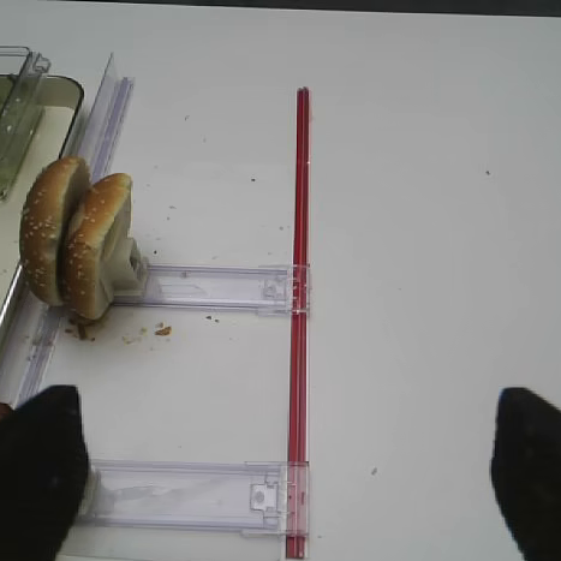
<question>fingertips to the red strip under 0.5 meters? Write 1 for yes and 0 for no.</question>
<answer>1</answer>
